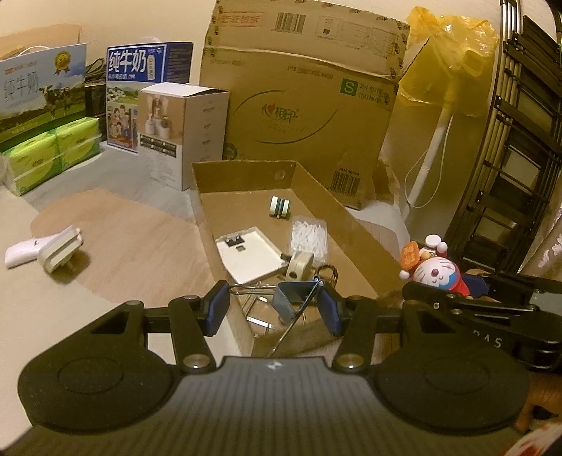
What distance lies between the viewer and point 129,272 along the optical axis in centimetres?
29.9

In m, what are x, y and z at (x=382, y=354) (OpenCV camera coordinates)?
(0.128, 0.155, 0.261)

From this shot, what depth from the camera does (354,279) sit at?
36.4 cm

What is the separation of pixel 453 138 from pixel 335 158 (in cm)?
66.5

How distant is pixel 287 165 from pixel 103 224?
0.36 metres

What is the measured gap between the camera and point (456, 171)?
83.8cm

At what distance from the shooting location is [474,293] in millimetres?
170

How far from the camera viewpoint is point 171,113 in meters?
0.40

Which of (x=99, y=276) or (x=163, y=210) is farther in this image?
(x=163, y=210)

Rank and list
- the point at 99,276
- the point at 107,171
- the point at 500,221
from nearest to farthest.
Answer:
the point at 99,276, the point at 107,171, the point at 500,221

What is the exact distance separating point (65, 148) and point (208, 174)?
1.206 ft

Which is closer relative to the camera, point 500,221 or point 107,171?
point 107,171

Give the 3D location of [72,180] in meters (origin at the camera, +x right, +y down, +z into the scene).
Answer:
(-0.431, -0.090, 0.436)

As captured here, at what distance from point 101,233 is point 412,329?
411mm

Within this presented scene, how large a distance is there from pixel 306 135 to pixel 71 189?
19.15 inches

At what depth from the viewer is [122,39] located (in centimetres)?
105.0

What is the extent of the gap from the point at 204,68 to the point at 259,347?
20.76 inches

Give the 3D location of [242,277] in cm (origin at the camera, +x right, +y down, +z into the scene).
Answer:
(-3.9, 7.0, 32.5)

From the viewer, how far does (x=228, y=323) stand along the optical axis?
0.27 m

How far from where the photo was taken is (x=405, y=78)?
70.6 centimetres

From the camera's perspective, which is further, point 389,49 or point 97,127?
point 97,127

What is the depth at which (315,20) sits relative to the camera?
0.37m

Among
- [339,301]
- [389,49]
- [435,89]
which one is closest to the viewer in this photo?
[339,301]
